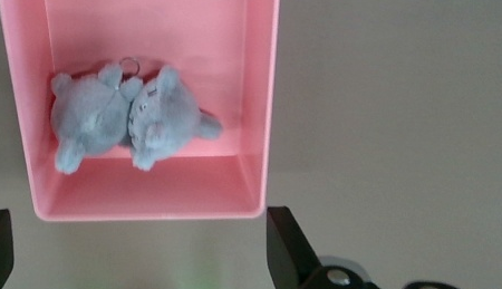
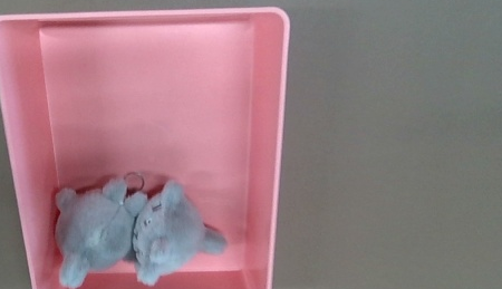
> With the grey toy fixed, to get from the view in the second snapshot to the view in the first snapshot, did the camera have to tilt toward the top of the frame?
no
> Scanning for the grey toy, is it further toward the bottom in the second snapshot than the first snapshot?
yes
